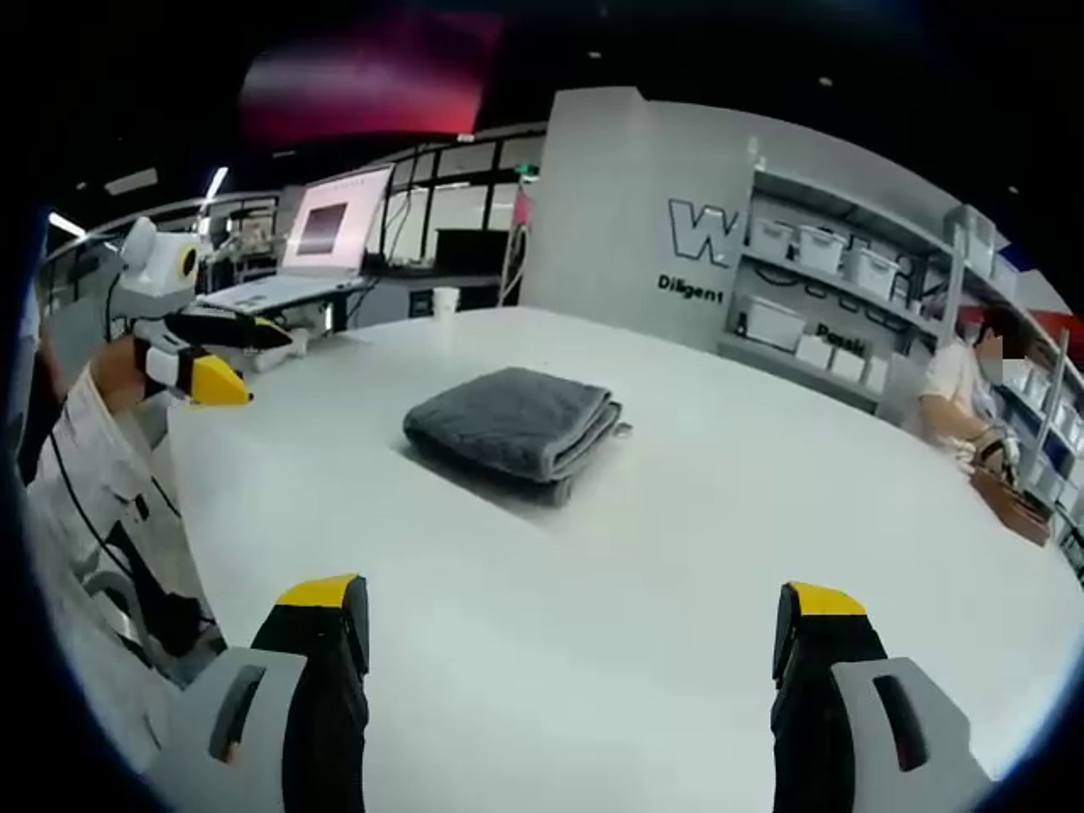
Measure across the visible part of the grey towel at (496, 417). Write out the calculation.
True span ≈ 18.7 cm
Endpoints: (430, 401), (601, 443)
Apparent span = √((601 - 430)² + (443 - 401)²) = 176 px
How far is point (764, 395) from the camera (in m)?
0.73
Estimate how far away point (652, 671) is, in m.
0.17
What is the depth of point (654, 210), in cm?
233.9
